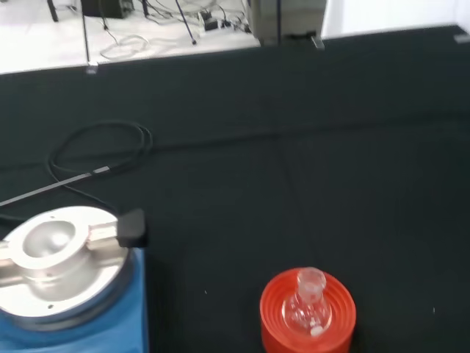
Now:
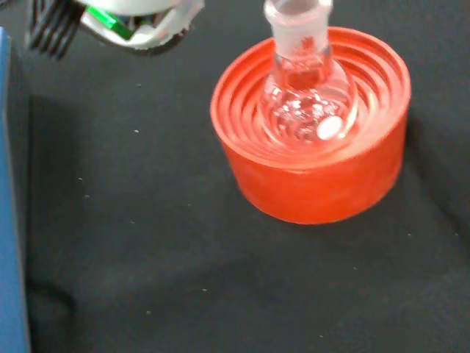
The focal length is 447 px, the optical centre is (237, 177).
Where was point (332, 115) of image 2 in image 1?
[318, 325]
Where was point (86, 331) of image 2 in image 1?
out of view
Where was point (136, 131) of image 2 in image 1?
[206, 292]
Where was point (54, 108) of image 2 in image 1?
[155, 263]
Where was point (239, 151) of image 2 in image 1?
[272, 333]
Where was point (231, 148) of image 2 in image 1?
[269, 331]
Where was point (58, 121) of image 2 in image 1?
[158, 273]
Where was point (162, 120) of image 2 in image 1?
[221, 289]
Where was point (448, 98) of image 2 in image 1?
[376, 316]
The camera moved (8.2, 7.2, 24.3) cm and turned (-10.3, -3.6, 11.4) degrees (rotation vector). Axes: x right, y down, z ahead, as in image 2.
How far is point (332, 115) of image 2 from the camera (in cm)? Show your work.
In image 1: (318, 325)
Lens distortion: small
With the camera's turn undone = (318, 325) rotated by (10.3, 3.6, -11.4) degrees = (363, 221)
Parallax in y = 221 - 115 = 106 px
Pixels from centre = 221 - 177 = 44 px
Depth = (focal length · move down - pixels from centre · move ahead) / parallax = (447 · 7.2 - 44 · 24.3) / 106 = (3218.4 - 1069.2) / 106 = 2149.2 / 106 = 20.3 cm
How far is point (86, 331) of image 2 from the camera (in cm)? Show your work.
In image 1: out of view, so can't triangulate
Depth by eye ≈ 22.4 cm
